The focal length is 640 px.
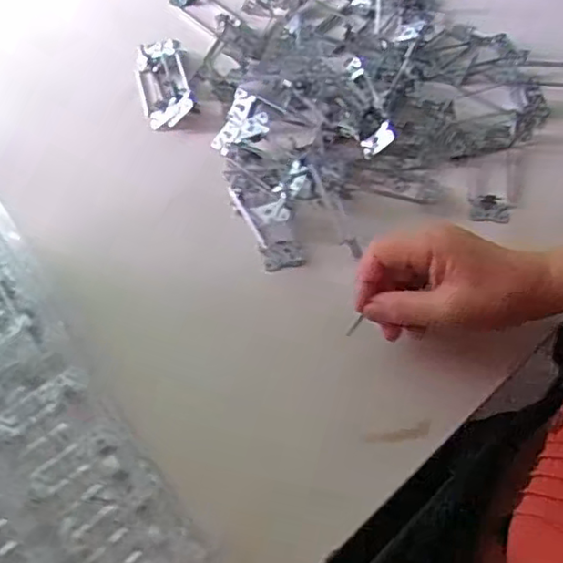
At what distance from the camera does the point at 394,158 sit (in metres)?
0.585

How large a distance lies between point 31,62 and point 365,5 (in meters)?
0.398

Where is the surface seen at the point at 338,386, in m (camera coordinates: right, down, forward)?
(0.055, 0.102, 0.630)

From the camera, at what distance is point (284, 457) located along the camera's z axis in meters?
0.631

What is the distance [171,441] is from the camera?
0.612 m

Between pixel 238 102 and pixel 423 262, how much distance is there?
259 millimetres

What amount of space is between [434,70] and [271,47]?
16.8cm

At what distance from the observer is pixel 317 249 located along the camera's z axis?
546mm

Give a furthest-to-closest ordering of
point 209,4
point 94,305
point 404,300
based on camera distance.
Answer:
1. point 209,4
2. point 94,305
3. point 404,300

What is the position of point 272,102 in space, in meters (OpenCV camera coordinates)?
(-0.008, -0.168, 0.591)

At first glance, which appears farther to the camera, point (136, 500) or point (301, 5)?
point (301, 5)

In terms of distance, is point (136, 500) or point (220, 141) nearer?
point (136, 500)

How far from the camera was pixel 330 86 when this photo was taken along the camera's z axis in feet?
1.897

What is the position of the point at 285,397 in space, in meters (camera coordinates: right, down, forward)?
(0.004, 0.113, 0.630)

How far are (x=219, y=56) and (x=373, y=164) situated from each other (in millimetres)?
199

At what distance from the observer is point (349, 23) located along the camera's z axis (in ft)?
2.189

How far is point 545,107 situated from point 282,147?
9.82 inches

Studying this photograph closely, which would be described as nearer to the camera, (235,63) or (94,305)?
(94,305)

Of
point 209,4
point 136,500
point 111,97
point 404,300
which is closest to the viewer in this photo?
point 136,500

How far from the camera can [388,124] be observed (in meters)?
0.575

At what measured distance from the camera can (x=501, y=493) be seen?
18.99 inches

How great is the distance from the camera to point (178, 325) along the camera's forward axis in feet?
1.978

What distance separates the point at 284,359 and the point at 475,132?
27.8 centimetres
